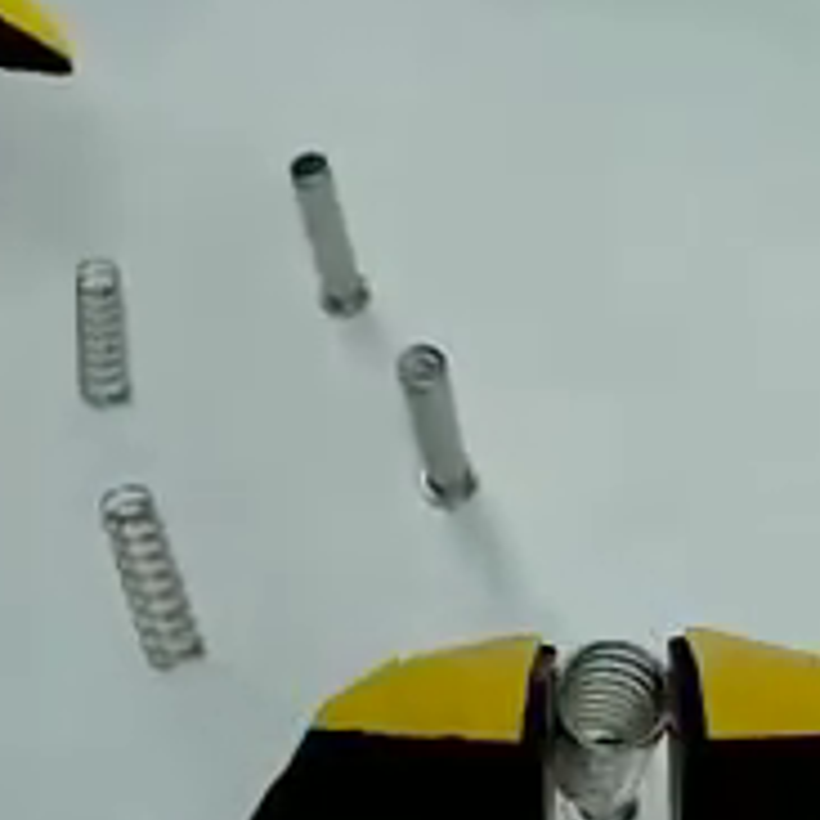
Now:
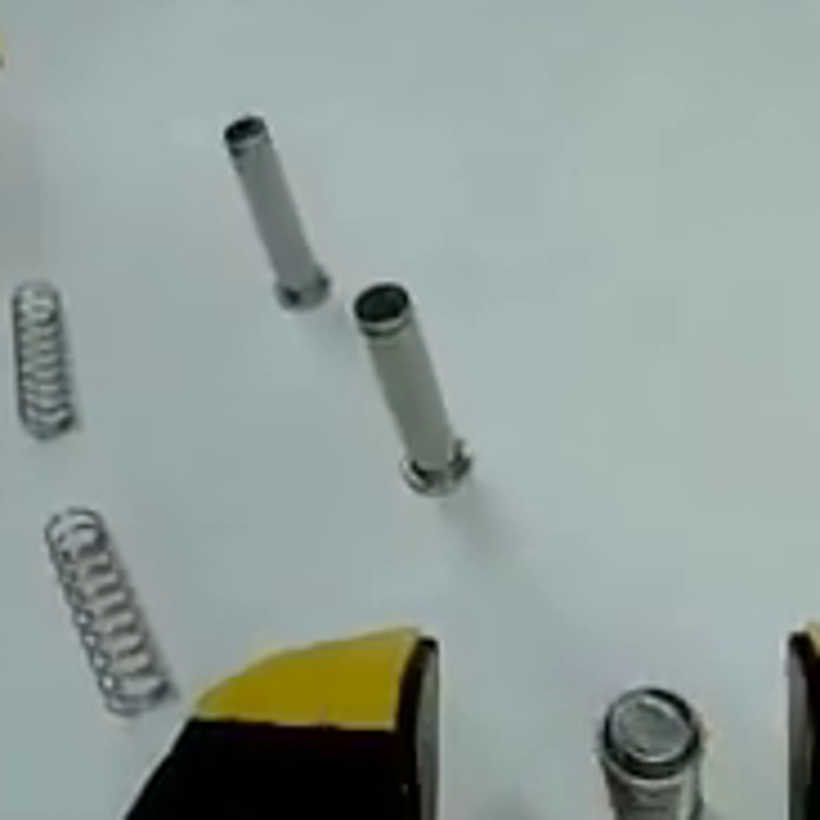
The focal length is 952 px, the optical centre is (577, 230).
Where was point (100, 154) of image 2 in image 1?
[163, 127]
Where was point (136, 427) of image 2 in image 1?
[185, 407]
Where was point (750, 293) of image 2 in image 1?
[742, 358]
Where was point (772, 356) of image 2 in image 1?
[752, 421]
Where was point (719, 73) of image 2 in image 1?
[748, 128]
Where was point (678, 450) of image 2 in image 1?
[658, 497]
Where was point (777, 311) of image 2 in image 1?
[763, 379]
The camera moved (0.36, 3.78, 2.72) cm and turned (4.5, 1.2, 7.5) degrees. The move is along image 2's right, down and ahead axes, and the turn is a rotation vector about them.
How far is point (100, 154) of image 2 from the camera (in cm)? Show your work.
Match in image 1: (163, 127)
Lens distortion: too large to triangulate
Depth by eye ≈ 32.7 cm
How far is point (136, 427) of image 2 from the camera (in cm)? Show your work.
Match in image 1: (185, 407)
Lens distortion: too large to triangulate
Depth by eye ≈ 23.3 cm
